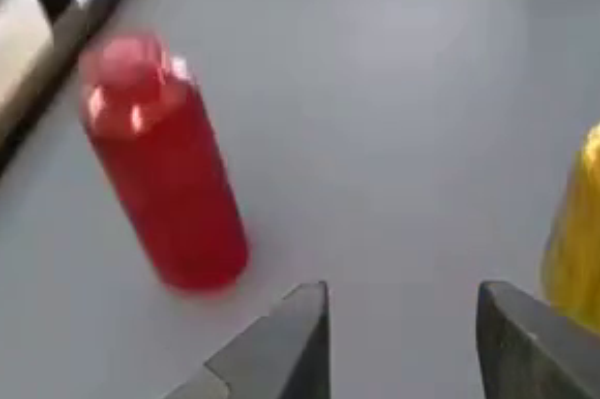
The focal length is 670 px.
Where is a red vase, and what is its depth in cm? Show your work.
Location: (143, 110)
Opposite edges: (109, 181), (215, 146)
Size in pixels = √((215 − 109)² + (181 − 146)²) = 112 px
Real size ≈ 4.9 cm
Distance from the camera = focal length × real size / size in pixels = 670 × 4.9 / 112 = 29.3 cm
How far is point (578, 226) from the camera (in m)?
0.293
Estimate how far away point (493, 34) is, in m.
0.485
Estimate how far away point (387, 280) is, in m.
0.347
